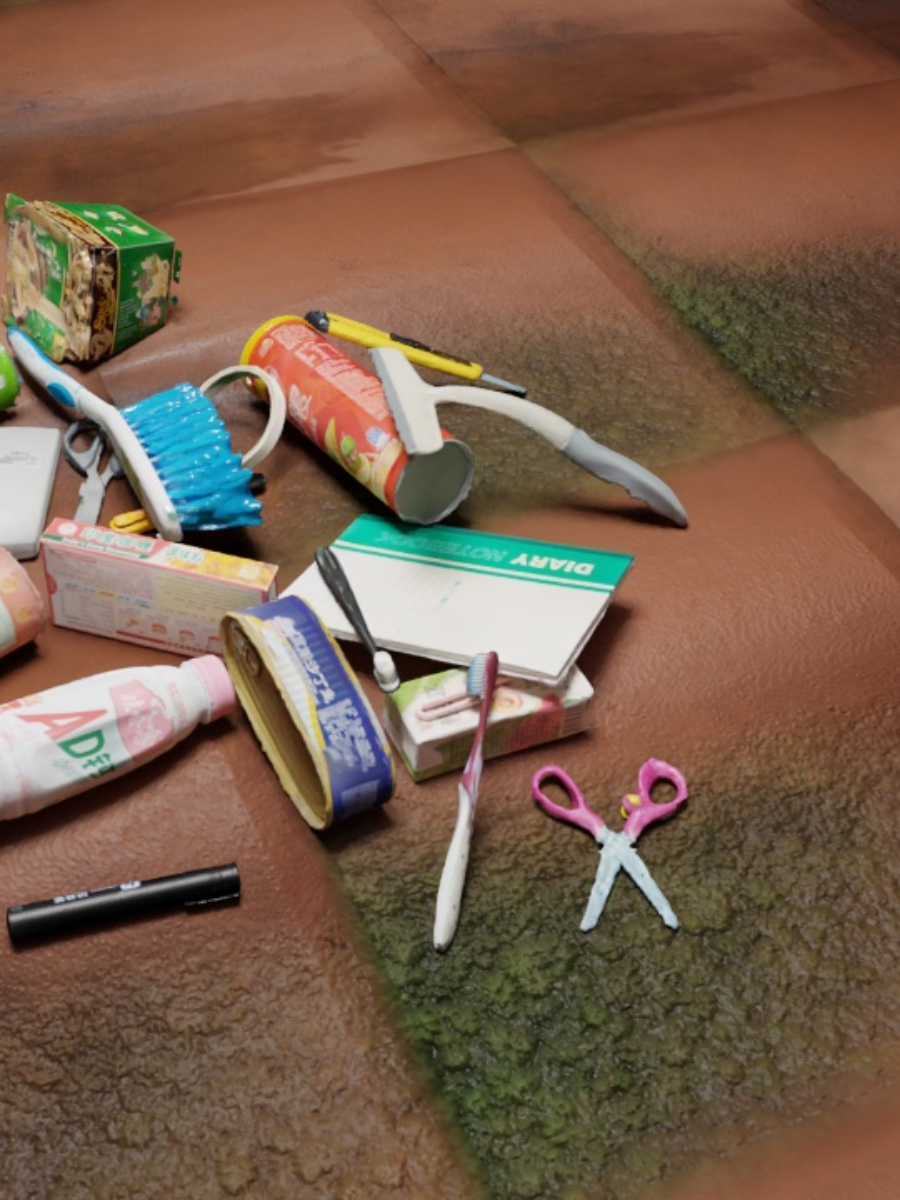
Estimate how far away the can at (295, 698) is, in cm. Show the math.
Opposite edges: (255, 606), (359, 814)
Actual size across the line of sight: about 14.1 cm
Size in pixels = sqrt((359 - 255)^2 + (814 - 606)^2) = 233 px
Focal length: about 1530 px
Distance from the camera = focal length * actual size / size in pixels = 1530 * 14.1 / 233 = 92.6 cm
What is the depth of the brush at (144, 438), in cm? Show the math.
Opposite edges: (12, 354), (285, 399)
Actual size across the line of sight: about 20.7 cm
Size in pixels = sqrt((285 - 12)^2 + (399 - 354)^2) = 277 px
Distance from the camera = focal length * actual size / size in pixels = 1530 * 20.7 / 277 = 114.3 cm
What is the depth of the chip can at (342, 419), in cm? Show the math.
Opposite edges: (248, 338), (461, 505)
Actual size across the line of sight: about 20.1 cm
Size in pixels = sqrt((461 - 248)^2 + (505 - 338)^2) = 271 px
Distance from the camera = focal length * actual size / size in pixels = 1530 * 20.1 / 271 = 113.5 cm
